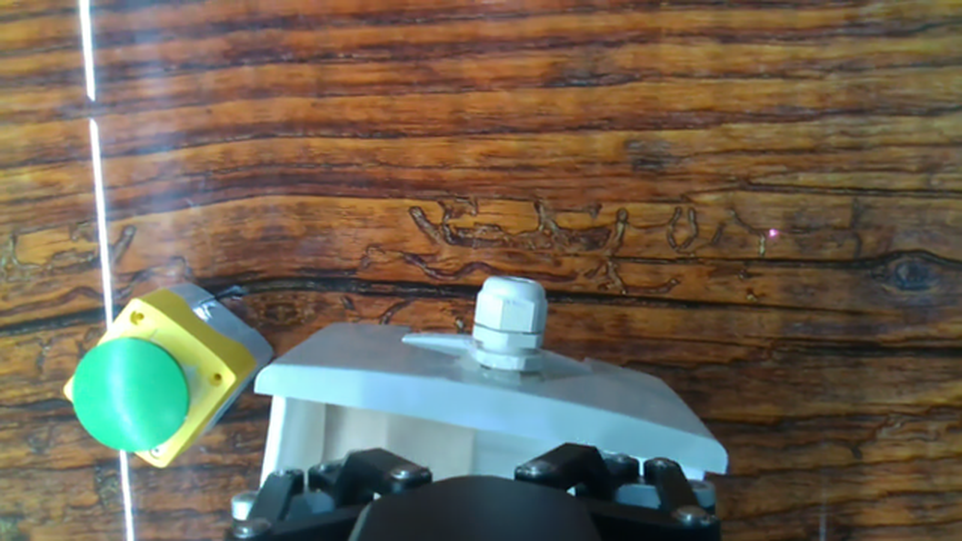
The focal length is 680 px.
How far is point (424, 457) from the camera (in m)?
0.265
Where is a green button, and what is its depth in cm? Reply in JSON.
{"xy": [131, 398], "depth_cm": 34.4}
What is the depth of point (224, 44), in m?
0.414
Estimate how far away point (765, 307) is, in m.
0.417
